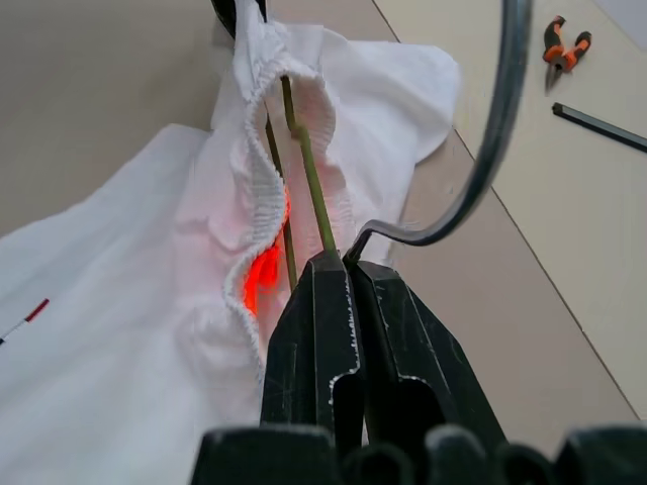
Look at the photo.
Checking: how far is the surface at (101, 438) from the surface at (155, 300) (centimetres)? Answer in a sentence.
The 3D distance between the surface at (101, 438) and the surface at (155, 300) comes to 6.9 cm.
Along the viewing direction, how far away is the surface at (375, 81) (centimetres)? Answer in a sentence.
The surface at (375, 81) has a depth from the camera of 34.9 cm.
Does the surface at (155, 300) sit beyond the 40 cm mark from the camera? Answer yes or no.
No.
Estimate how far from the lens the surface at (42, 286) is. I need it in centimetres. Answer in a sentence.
The camera sees the surface at (42, 286) at a depth of 20.3 cm.
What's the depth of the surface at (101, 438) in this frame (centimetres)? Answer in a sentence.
The surface at (101, 438) appears at a camera distance of 17.8 cm.
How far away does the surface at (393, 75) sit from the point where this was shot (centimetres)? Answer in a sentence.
The distance from the camera to the surface at (393, 75) is 34.7 cm.
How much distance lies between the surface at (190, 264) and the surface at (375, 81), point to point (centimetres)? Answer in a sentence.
distance from the surface at (190, 264) to the surface at (375, 81) is roughly 23.0 cm
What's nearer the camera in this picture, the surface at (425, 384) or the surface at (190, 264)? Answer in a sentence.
Comparing the surface at (425, 384) with the surface at (190, 264), the nearer to the camera is the surface at (425, 384).
